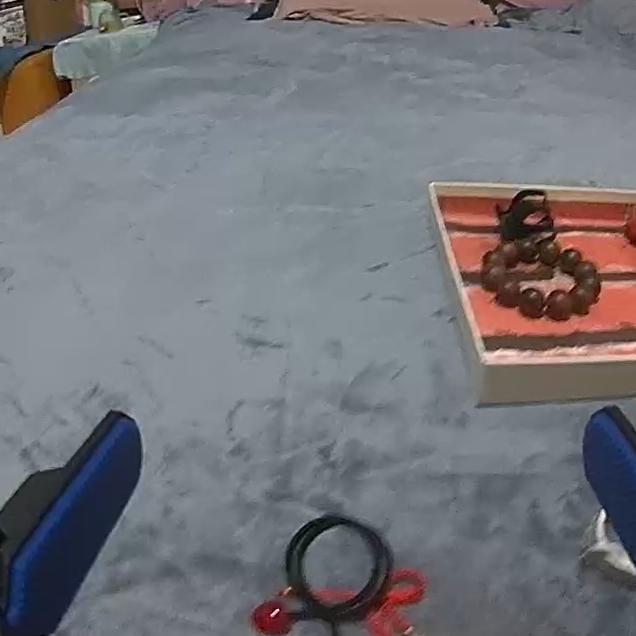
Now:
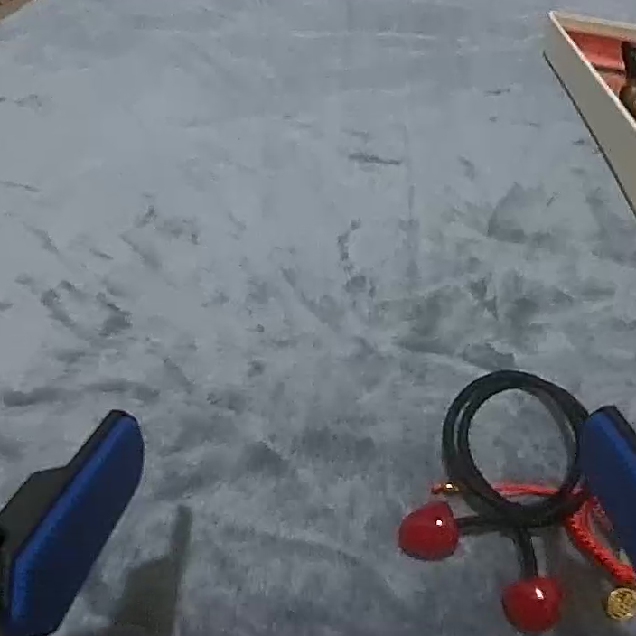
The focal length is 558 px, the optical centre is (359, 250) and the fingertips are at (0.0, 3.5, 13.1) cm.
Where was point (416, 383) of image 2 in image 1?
[273, 522]
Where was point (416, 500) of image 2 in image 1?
[266, 598]
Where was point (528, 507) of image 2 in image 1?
[336, 606]
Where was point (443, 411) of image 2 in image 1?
[287, 542]
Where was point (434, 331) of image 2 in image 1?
[289, 485]
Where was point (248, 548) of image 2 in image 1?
[160, 624]
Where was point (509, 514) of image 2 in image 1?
[325, 610]
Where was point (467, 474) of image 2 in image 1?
[300, 583]
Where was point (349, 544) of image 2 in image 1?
[221, 624]
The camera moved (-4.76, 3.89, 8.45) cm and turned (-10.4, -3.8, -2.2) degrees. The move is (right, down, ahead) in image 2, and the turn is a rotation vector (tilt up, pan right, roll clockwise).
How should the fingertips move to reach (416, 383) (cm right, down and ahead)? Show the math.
Same point in image 1: (273, 522)
Lens distortion: too large to triangulate
Estimated depth ≈ 17.9 cm
Right of the camera ≈ 1.9 cm
Down from the camera ≈ 4.4 cm
Offset = (right, down, depth) - fingertips = (1.9, 4.4, 17.9) - (0.0, 3.5, 13.1) = (1.9, 0.9, 4.8) cm
Between the fingers? no
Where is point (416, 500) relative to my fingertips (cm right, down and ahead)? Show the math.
Same point in image 1: (266, 598)
Lens distortion: too large to triangulate
Estimated depth ≈ 14.9 cm
Right of the camera ≈ 1.6 cm
Down from the camera ≈ 7.2 cm
Offset = (right, down, depth) - fingertips = (1.6, 7.2, 14.9) - (0.0, 3.5, 13.1) = (1.6, 3.7, 1.8) cm
Between the fingers? no
